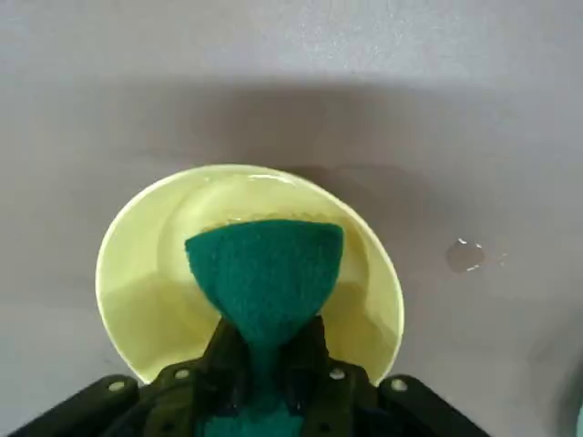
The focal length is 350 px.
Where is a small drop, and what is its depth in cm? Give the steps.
Pixel: (465, 255)
Edges: (446, 251), (482, 262)
Size in pixels = √((482 - 446)² + (262 - 251)²) = 38 px
Physical size ≈ 1.8 cm
Distance from the camera = focal length · physical size / size in pixels = 350 · 1.8 / 38 = 16.6 cm
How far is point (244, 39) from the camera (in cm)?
14.2
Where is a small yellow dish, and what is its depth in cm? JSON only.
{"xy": [137, 301], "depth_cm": 15.4}
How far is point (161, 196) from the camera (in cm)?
13.4
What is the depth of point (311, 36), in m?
0.139
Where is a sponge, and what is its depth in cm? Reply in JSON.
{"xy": [263, 274], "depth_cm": 12.9}
